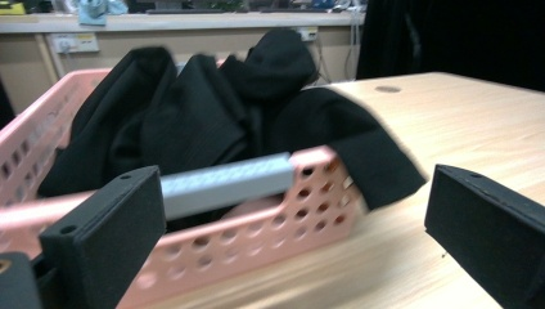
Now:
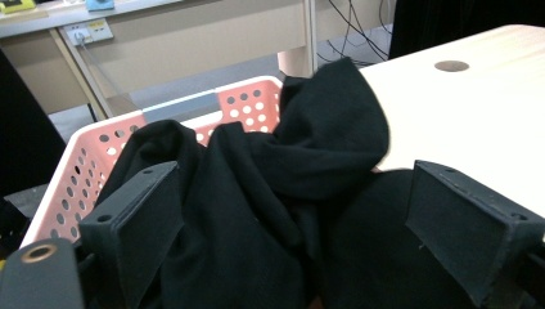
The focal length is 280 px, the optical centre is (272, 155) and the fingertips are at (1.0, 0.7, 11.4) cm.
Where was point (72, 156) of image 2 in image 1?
[61, 89]
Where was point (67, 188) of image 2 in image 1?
[48, 113]
